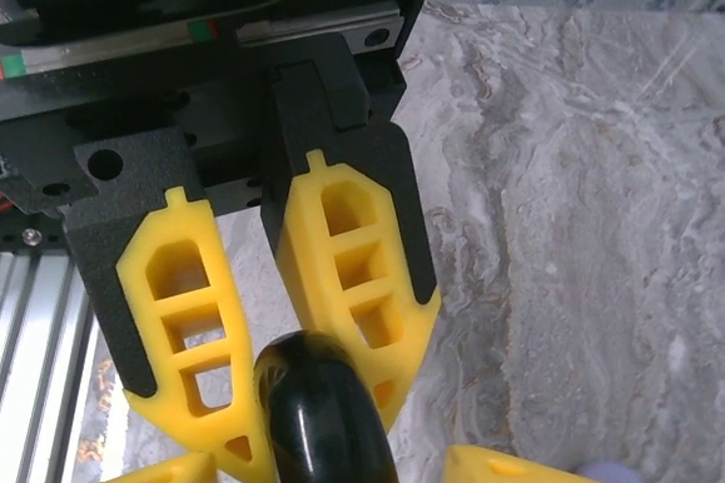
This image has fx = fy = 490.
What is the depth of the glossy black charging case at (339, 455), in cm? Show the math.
Real span ≈ 2.0 cm
Opposite edges: (278, 472), (388, 442)
Span in the image = √((388 − 278)² + (472 − 442)²) = 114 px
Depth = focal length × real span ÷ span in the image = 490 × 2.0 ÷ 114 = 8.6 cm
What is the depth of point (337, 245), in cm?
10.0
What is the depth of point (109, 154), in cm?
9.2
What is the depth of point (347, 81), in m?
0.100
